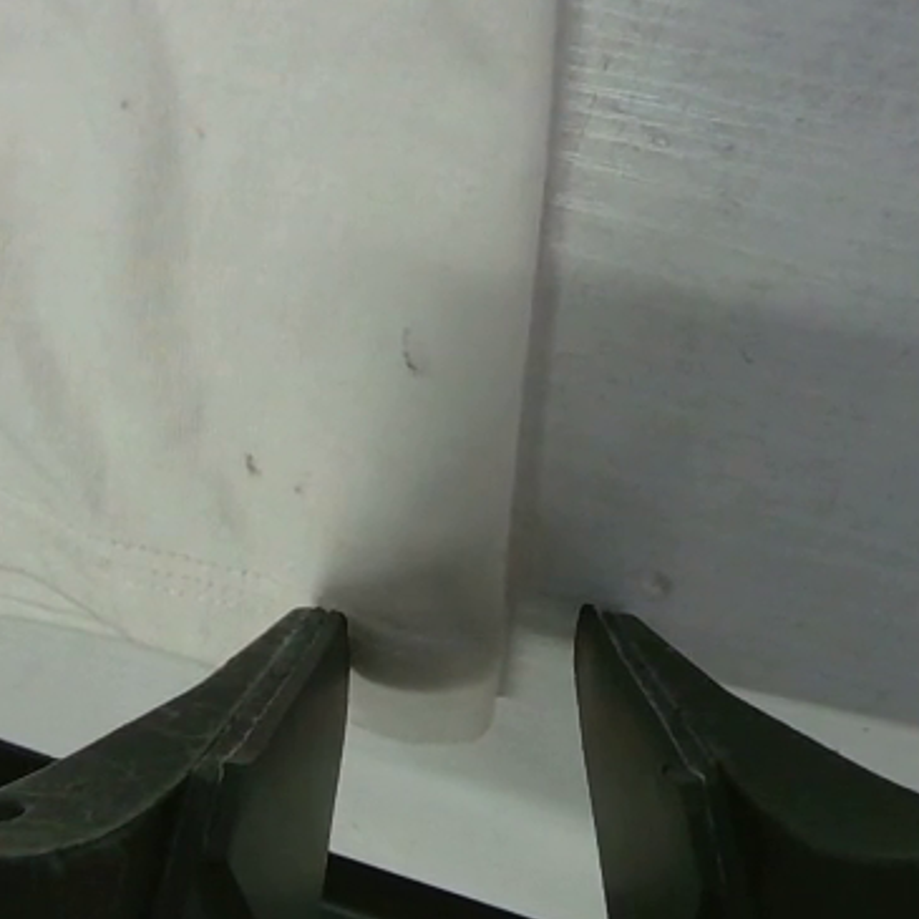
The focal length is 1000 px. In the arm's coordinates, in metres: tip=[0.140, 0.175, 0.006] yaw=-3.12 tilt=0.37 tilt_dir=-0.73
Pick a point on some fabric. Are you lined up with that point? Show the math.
Fabric: pixel (101, 225)
Going straight down, the gripper lands at: (453, 595)
Offset right in the image ≈ -0.052 m
Offset up in the image ≈ 0.053 m
Image right, in the arm's axes = (cos(yaw), sin(yaw)) = (cos(-3.12), sin(-3.12)) = (-1.000, -0.022)
Image up, in the arm's axes = (-sin(yaw), cos(yaw)) = (0.022, -1.000)
Move = offset right × image right + offset up × image up = -0.052 × (-1.000, -0.022) + 0.053 × (0.022, -1.000) = (0.053, -0.052) m
Target = tip + move = (0.140, 0.175) + (0.053, -0.052) = (0.193, 0.123) m
Distance to move = √(0.053² + (-0.052)²) = 0.074 m
Lined up (within 0.02 m)? 0.074 ≥ 0.02, so no
